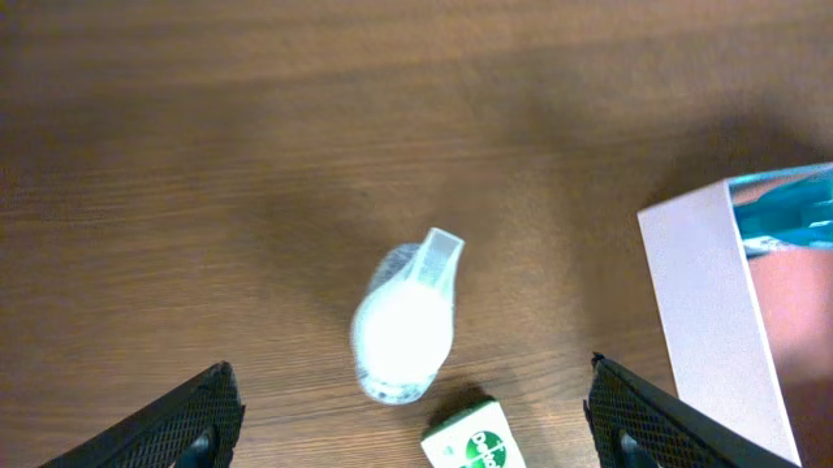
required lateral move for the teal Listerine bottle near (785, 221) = Right.
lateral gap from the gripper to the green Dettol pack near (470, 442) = Right by 3.5cm.
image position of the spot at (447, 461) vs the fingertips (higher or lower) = Lower.
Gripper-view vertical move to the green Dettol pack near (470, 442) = Down.
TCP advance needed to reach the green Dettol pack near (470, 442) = 11.6cm.
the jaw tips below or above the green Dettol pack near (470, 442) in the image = Above.
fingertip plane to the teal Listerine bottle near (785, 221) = 12.0cm.
